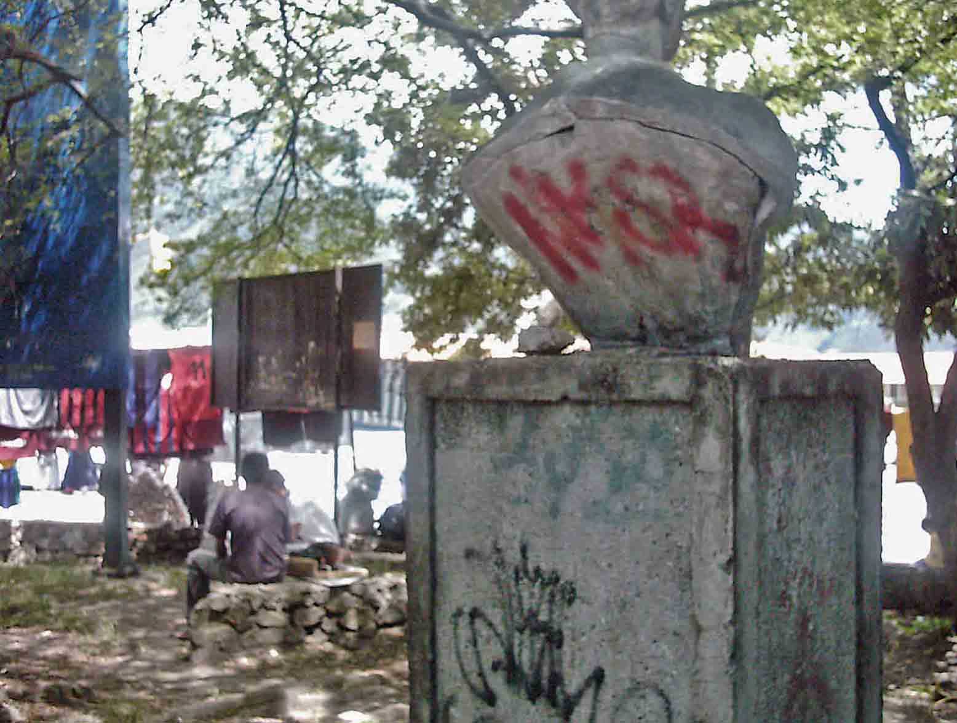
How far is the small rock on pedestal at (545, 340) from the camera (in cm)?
377.7
